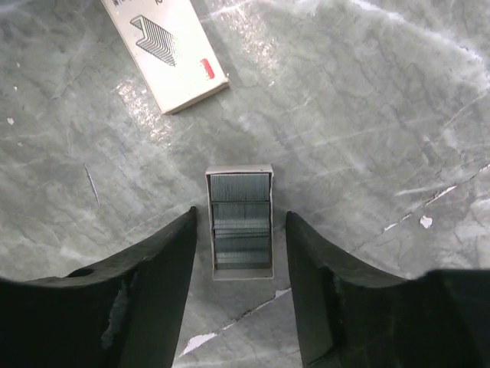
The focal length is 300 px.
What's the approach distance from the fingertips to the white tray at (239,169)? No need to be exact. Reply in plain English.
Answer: Projected onto the approach axis, the distance from the fingertips to the white tray at (239,169) comes to 1 centimetre.
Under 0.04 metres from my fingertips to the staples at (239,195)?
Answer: Yes.
